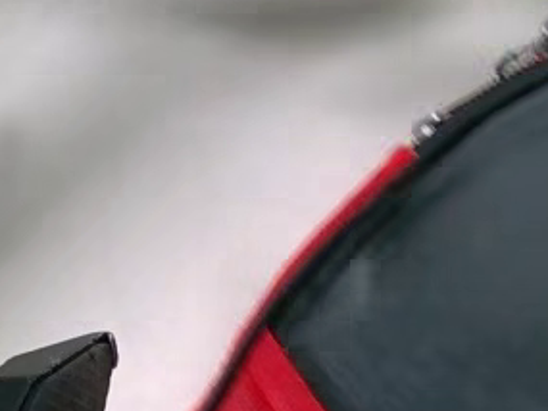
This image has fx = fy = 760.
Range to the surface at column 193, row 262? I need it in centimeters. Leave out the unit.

20.4

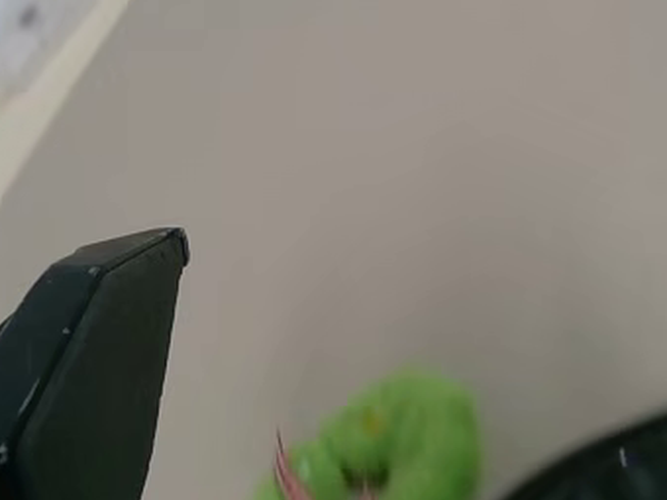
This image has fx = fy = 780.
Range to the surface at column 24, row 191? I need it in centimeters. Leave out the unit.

46.2

